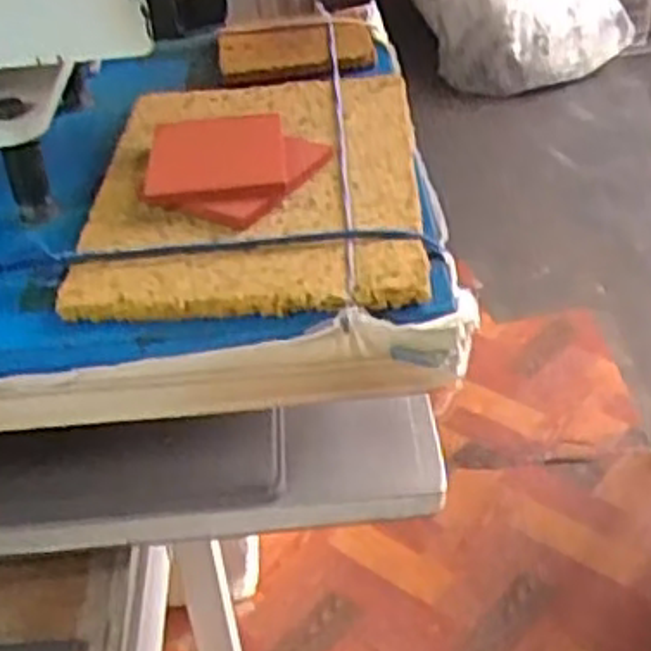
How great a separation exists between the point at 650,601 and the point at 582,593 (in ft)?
0.386

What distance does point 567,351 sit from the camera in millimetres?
2163

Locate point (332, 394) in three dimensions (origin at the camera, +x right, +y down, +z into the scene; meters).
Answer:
(0.003, 0.035, 0.500)

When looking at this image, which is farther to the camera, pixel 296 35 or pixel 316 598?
pixel 316 598

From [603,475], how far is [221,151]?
1.394 m

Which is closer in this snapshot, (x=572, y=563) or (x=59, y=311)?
(x=59, y=311)

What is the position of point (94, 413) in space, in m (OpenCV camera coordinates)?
(-0.118, 0.045, 0.499)

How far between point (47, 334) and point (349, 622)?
1247 millimetres

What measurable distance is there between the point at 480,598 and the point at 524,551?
0.404 feet

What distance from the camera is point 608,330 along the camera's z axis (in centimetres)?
219.1

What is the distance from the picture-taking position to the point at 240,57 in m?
0.734

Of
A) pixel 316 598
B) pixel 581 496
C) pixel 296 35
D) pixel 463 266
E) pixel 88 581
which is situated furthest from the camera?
pixel 463 266

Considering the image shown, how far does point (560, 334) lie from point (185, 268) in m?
1.814

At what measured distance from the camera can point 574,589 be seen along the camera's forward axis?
1654 millimetres

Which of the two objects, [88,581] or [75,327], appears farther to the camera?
[88,581]

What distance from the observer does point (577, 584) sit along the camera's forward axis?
5.452 ft

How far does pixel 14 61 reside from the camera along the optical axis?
513 mm

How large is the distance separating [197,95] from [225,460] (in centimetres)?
25.6

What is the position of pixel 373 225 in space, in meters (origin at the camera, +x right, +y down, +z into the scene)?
(0.026, -0.053, 0.521)

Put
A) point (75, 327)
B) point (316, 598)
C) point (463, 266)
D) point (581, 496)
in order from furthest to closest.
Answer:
point (463, 266), point (581, 496), point (316, 598), point (75, 327)

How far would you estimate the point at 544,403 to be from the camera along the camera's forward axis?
1.990 m

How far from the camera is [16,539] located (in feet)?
1.886

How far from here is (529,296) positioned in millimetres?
2309
